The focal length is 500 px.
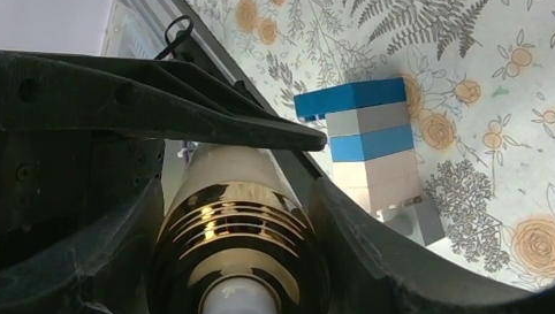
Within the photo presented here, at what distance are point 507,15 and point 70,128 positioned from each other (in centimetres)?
30.0

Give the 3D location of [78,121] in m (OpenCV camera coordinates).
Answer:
(-0.066, -0.012, 0.161)

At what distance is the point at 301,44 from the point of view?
48.9cm

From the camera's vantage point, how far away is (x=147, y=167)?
0.228 metres

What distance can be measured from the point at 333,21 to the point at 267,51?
0.316ft

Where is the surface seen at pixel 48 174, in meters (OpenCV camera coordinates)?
(-0.084, 0.006, 0.177)

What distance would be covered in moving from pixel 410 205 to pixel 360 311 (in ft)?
1.245

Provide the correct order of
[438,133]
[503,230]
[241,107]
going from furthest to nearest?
1. [438,133]
2. [503,230]
3. [241,107]

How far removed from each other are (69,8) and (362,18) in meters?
0.533

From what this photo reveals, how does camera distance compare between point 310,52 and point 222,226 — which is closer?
point 222,226

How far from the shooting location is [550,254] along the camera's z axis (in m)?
0.349

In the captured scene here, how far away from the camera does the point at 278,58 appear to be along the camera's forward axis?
51.7 centimetres

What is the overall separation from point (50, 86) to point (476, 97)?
30.4 centimetres

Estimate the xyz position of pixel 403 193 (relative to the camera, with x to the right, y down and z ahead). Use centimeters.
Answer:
(9.7, 2.8, 40.0)

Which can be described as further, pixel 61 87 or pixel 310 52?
pixel 310 52

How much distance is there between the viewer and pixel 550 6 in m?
0.319

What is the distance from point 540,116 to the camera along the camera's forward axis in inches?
13.27

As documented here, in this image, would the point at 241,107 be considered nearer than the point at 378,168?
Yes

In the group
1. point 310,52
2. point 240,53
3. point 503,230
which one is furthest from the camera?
point 240,53

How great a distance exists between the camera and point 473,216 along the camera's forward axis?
1.267 ft

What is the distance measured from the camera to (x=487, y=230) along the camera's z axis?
1.246 feet

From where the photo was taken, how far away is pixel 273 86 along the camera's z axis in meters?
0.528

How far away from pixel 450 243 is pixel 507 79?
0.440 feet
